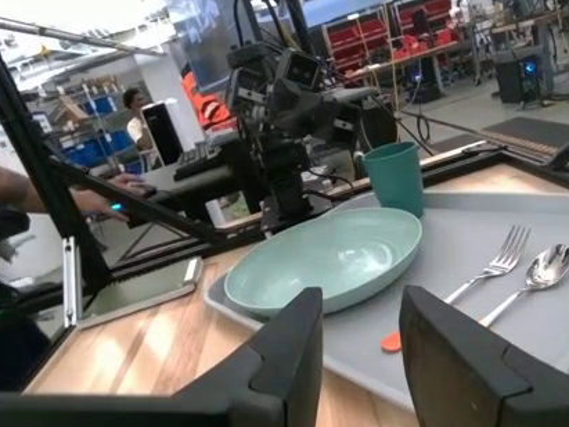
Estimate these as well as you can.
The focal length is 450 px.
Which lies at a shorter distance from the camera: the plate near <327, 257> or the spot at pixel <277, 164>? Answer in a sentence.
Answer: Between the plate near <327, 257> and the spot at pixel <277, 164>, the lens is nearest to the plate near <327, 257>.
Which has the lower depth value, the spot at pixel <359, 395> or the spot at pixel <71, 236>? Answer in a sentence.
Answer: Of the spot at pixel <359, 395> and the spot at pixel <71, 236>, nearest the camera position is the spot at pixel <359, 395>.
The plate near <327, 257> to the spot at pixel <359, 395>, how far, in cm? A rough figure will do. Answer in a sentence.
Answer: Between the plate near <327, 257> and the spot at pixel <359, 395>, the distance is 28 cm.
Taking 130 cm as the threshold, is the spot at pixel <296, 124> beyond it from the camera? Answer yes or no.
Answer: No
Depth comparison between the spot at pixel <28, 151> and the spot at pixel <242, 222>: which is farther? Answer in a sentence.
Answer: As for the spot at pixel <28, 151> and the spot at pixel <242, 222>, the farther away is the spot at pixel <242, 222>.
